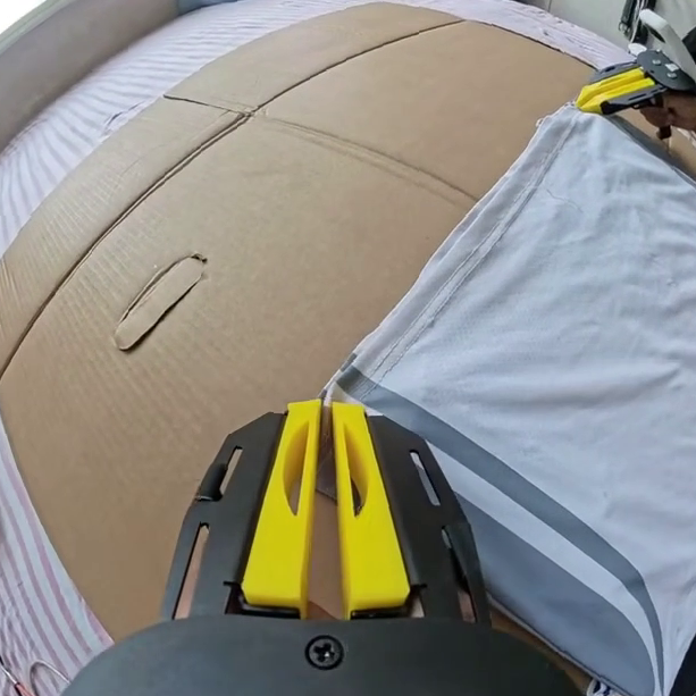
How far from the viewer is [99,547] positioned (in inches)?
7.90

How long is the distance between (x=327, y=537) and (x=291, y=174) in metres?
0.372

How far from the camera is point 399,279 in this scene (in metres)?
0.276

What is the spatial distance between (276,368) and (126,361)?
16.3 cm

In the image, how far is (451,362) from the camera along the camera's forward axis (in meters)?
0.237

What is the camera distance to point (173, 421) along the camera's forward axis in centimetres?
24.4

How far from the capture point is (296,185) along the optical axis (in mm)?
337

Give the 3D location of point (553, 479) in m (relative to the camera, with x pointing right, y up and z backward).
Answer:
(0.164, -0.094, -0.208)

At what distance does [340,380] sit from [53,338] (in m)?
0.366

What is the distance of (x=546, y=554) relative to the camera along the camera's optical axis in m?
0.178

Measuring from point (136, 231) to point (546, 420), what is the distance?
481mm

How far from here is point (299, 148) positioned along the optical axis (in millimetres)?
366

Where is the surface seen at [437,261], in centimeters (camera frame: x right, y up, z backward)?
(7.7, 7.6, -27.1)

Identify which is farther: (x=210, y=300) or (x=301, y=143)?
(x=301, y=143)

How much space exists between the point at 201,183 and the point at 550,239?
40.0 cm

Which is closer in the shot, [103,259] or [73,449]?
[73,449]

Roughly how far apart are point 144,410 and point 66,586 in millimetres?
236

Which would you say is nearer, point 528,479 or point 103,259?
point 528,479

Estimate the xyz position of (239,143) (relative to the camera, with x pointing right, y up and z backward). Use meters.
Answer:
(-0.141, 0.290, -0.386)

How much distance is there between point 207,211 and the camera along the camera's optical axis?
0.337 m

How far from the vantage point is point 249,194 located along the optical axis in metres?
0.340
